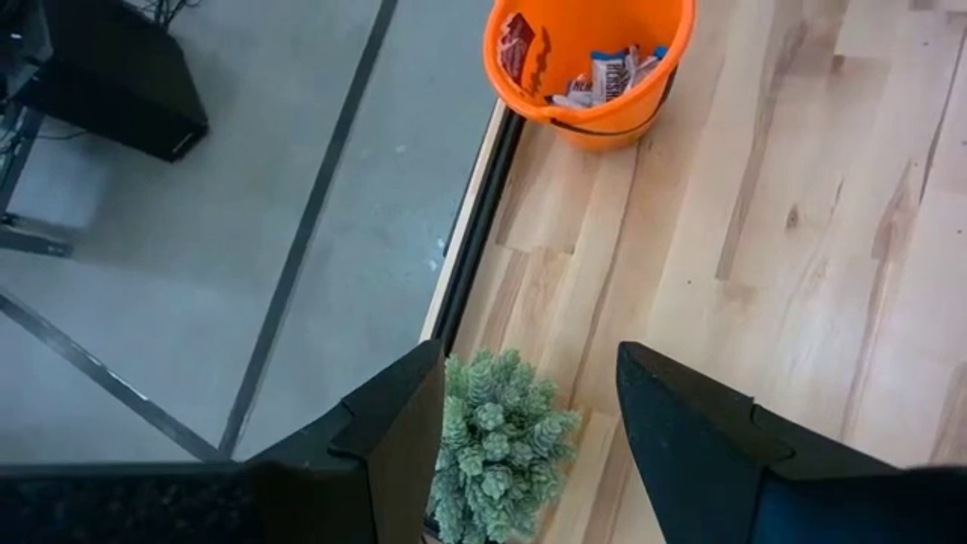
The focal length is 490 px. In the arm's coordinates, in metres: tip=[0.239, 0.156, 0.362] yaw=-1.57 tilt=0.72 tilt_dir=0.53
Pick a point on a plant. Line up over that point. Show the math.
Plant: at (505, 446)
Where the gripper would land: (668, 393)
Error right in the image ≈ -0.105 m
Error up in the image ≈ -0.038 m
Image right, in the arm's axes = (cos(yaw), sin(yaw)) = (cos(-1.57), sin(-1.57)) = (0.001, -1.000)
Image up, in the arm's axes = (-sin(yaw), cos(yaw)) = (1.000, 0.001)
Move = error right × image right + error up × image up = -0.105 × (0.001, -1.000) + (-0.038) × (1.000, 0.001) = (-0.038, 0.105) m
New position = tip + move = (0.239, 0.156) + (-0.038, 0.105) = (0.201, 0.261) m
Distance to move = √((-0.038)² + 0.105²) = 0.112 m
Lined up before moving (within 0.02 m)? 0.112 ≥ 0.02, so no
